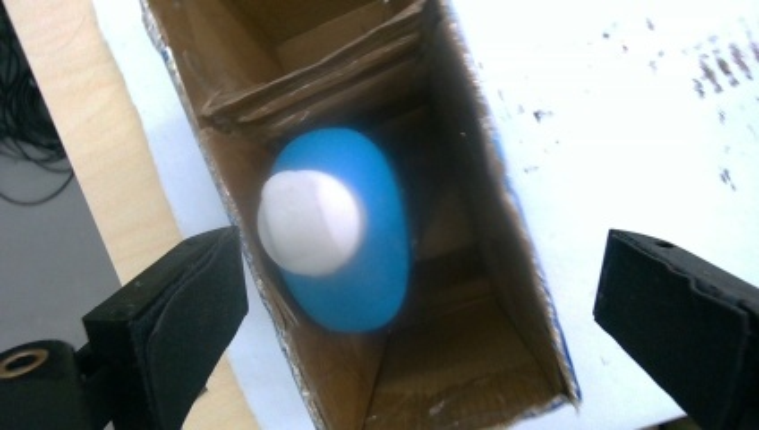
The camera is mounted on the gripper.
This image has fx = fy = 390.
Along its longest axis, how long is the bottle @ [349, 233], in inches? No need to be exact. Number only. 3
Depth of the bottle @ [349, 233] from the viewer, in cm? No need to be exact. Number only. 12
